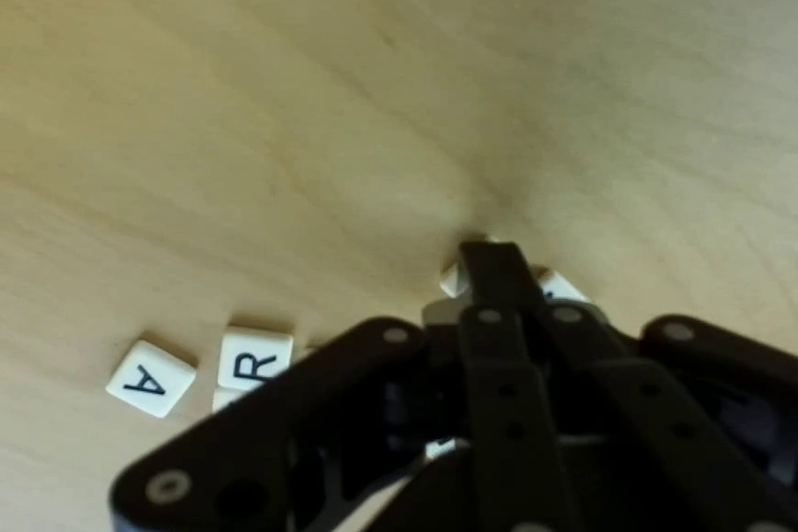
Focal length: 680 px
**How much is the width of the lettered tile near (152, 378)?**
About 0.7 inches

